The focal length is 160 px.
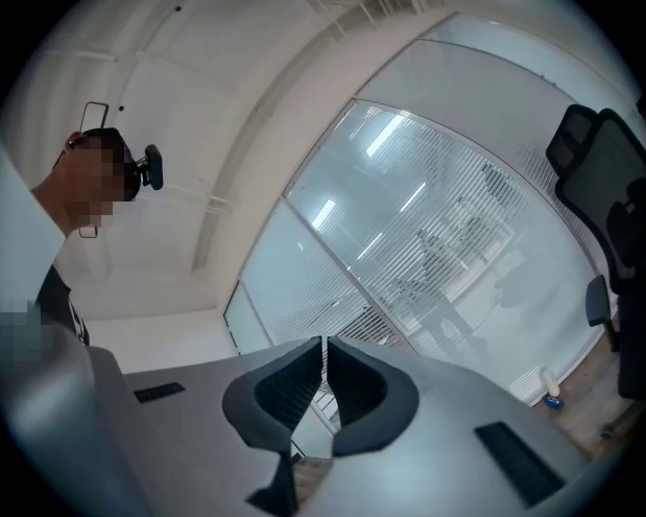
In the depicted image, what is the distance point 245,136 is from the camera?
1.327 m

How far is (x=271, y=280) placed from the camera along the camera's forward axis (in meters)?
1.184

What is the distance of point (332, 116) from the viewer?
890mm

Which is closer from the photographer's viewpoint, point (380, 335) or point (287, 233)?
point (380, 335)

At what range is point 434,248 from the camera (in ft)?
2.031

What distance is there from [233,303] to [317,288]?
117.6 centimetres

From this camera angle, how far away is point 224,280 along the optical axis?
1.652 m

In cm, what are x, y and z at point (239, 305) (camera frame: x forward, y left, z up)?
(147.8, 86.0, -48.5)

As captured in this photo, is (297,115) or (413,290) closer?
(413,290)

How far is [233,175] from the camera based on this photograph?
1561 millimetres

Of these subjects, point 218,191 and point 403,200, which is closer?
point 403,200

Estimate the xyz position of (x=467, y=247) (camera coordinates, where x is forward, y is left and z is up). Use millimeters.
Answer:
(539, -620, 49)

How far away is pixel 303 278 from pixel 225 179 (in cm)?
152.5

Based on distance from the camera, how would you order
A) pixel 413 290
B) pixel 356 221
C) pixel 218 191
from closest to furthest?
pixel 413 290
pixel 356 221
pixel 218 191

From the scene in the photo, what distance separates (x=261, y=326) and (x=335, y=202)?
3.777 ft

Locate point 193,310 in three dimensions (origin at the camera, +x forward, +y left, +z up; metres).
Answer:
(1.630, 1.656, -0.671)

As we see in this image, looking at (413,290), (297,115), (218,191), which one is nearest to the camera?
(413,290)

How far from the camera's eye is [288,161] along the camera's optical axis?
3.637 feet

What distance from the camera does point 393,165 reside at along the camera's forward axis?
71.3cm

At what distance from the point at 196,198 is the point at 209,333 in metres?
1.542

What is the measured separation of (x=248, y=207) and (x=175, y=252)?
1263mm

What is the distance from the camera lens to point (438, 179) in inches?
23.42

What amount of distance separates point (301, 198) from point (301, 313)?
0.783 m
